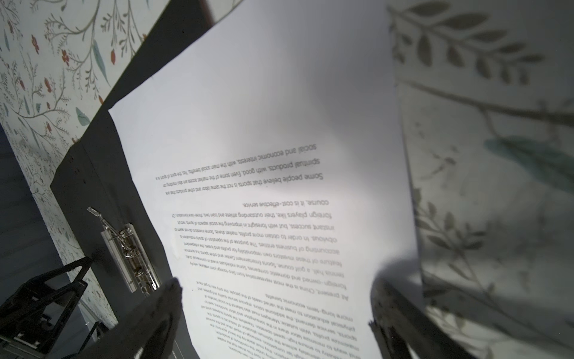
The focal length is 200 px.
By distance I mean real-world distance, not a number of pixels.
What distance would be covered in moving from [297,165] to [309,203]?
0.064ft

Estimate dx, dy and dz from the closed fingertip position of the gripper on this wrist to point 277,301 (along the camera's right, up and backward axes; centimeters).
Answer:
(0.1, -2.9, -4.1)

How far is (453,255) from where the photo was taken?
0.253 feet

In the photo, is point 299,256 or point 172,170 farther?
point 172,170

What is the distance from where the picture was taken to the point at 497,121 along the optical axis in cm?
6.1

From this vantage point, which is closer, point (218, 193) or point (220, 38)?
point (220, 38)

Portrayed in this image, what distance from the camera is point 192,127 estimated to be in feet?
0.421

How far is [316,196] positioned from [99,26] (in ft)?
0.651

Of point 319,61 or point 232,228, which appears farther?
point 232,228

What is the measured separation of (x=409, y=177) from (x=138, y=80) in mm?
177

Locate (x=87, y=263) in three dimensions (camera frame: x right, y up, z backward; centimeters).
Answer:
(-33.4, -14.5, -35.2)

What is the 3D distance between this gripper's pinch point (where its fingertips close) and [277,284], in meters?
0.040

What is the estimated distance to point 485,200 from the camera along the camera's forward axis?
68mm

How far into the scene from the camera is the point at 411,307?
0.245 feet

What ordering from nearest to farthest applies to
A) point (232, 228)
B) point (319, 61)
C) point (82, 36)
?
point (319, 61) < point (232, 228) < point (82, 36)

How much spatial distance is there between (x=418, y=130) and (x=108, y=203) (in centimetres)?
30.8

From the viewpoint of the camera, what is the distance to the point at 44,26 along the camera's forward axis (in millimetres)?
198

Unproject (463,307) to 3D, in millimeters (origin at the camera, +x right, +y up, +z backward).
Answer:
(74, -50, -81)

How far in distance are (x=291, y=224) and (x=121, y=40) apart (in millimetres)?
168

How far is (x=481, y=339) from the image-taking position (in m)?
0.080

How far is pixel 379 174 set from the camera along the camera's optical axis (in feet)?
0.269

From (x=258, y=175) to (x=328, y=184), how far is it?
4.0 centimetres

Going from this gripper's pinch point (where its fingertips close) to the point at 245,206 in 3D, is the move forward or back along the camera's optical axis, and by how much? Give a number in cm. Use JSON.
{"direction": "forward", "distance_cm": 3.1}

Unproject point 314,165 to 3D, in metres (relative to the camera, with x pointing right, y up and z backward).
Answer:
(0.017, 0.004, -0.095)

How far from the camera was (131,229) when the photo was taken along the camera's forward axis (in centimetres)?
22.6

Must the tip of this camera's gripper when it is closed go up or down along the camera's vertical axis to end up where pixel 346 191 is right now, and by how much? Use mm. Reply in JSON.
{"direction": "up", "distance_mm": 44}

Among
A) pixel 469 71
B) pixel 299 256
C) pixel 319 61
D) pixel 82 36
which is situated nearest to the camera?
pixel 469 71
